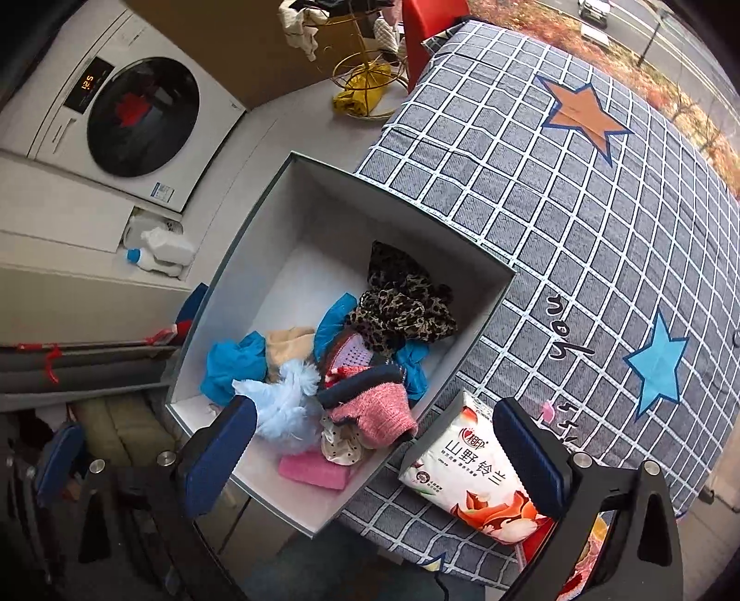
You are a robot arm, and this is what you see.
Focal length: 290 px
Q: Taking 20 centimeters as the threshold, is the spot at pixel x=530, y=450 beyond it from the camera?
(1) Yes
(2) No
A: 2
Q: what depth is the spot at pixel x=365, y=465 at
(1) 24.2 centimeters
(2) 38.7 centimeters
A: 1
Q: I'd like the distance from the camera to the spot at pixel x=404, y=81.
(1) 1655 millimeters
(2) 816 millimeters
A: 2
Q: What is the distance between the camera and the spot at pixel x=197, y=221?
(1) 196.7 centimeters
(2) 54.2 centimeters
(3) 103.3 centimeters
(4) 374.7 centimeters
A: 3
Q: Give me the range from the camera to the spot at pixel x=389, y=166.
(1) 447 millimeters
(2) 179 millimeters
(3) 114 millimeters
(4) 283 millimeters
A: 4
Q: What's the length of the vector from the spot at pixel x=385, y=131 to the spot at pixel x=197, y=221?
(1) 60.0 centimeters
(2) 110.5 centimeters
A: 2
